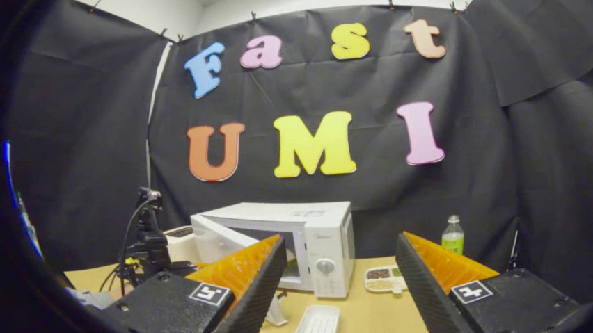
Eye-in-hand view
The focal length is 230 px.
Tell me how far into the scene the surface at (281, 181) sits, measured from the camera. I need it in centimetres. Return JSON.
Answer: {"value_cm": 98.9}
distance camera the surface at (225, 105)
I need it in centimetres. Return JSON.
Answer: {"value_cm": 104.1}
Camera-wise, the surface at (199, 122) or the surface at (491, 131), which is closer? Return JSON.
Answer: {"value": "surface at (491, 131)"}
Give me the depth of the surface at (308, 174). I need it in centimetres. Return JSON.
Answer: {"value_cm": 95.7}
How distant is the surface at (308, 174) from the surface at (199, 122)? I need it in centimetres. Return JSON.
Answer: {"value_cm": 62.5}
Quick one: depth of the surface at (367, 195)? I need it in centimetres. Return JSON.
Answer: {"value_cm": 86.6}
